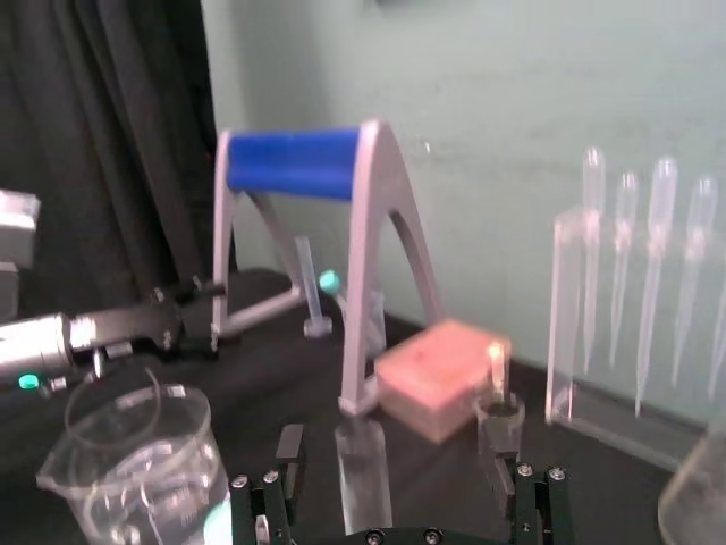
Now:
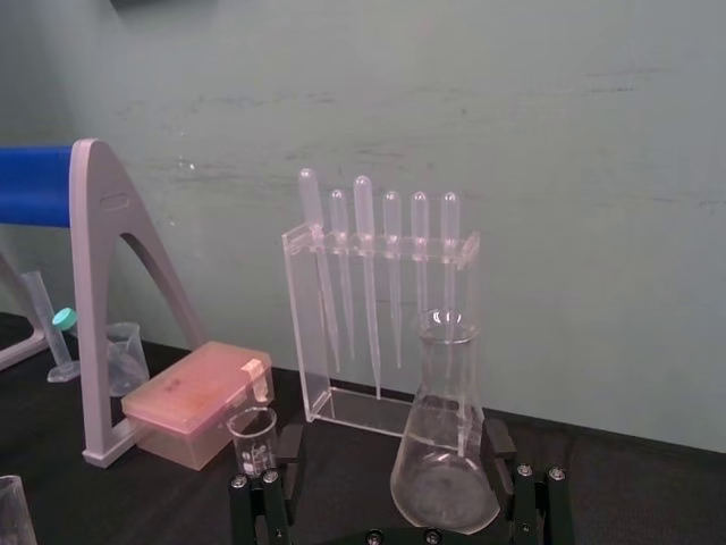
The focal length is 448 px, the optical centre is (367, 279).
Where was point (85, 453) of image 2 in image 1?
[340, 399]
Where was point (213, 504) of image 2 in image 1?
[453, 478]
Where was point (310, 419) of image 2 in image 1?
[549, 421]
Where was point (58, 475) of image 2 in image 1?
[318, 414]
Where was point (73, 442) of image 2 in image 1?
[329, 389]
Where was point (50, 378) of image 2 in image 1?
[305, 329]
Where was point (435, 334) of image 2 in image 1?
out of view
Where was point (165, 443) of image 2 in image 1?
[408, 408]
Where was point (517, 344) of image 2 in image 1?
out of view
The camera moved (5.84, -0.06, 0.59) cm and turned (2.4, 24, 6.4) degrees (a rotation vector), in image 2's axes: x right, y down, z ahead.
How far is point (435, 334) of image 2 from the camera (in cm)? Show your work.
In image 1: out of view, so can't triangulate
Depth: about 28.4 cm
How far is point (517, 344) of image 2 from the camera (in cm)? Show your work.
In image 1: out of view, so can't triangulate
Depth: about 68.1 cm
